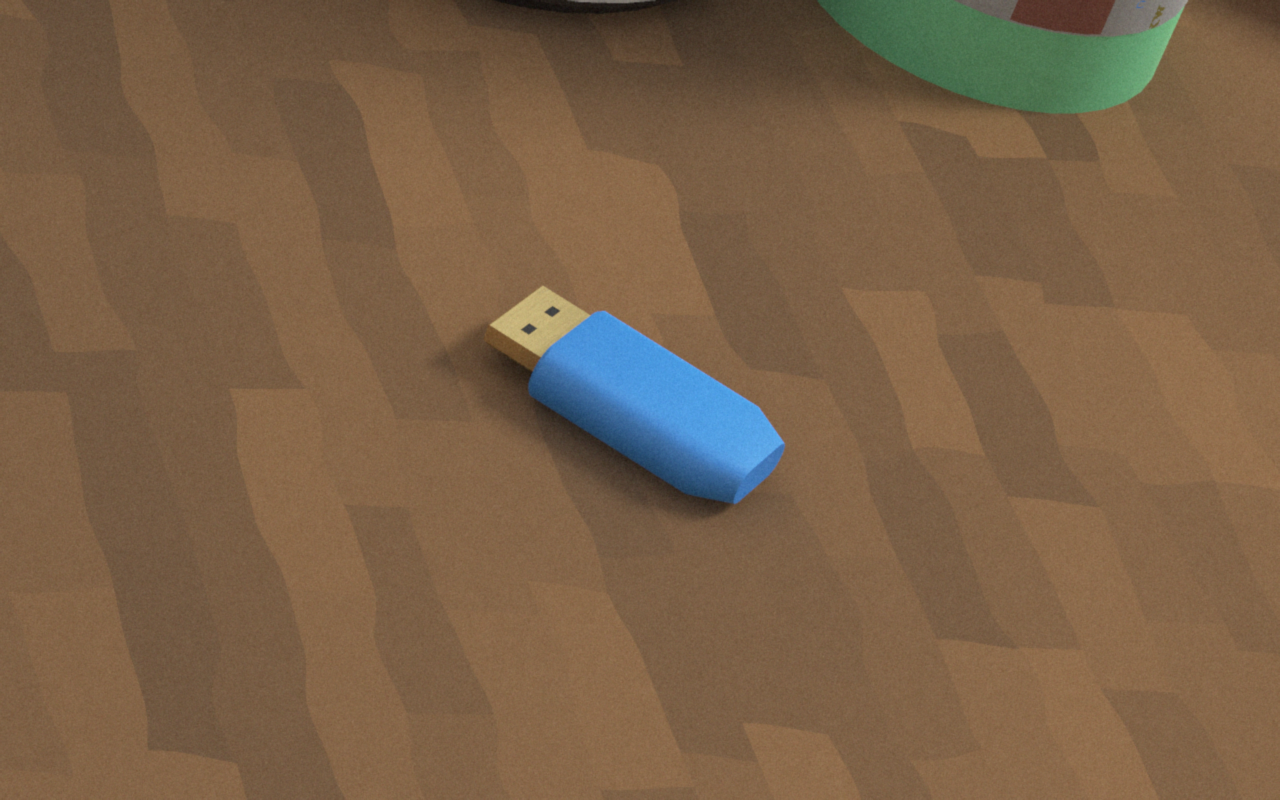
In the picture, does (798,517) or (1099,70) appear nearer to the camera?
(798,517)

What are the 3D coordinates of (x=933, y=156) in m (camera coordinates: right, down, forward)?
(0.045, -0.037, 0.677)

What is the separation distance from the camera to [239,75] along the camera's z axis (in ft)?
2.091

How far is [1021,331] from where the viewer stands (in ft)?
2.123

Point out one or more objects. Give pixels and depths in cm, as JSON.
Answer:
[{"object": "plug", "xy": [638, 397], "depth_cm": 59.2}]

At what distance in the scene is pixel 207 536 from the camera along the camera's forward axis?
556mm

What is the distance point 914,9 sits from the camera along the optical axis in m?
0.689

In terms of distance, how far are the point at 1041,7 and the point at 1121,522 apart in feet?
0.334

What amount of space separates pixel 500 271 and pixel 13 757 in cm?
13.1

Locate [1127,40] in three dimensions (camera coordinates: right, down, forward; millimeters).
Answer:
(76, -56, 694)

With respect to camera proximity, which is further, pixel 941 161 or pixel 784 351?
pixel 941 161

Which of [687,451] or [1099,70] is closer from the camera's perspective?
[687,451]

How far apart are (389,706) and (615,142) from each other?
138 millimetres

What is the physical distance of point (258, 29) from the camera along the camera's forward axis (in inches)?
25.52

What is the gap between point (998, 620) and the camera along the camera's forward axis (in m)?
0.592

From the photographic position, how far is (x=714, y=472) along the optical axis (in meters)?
0.587

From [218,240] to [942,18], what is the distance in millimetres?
138

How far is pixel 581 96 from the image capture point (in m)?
0.660
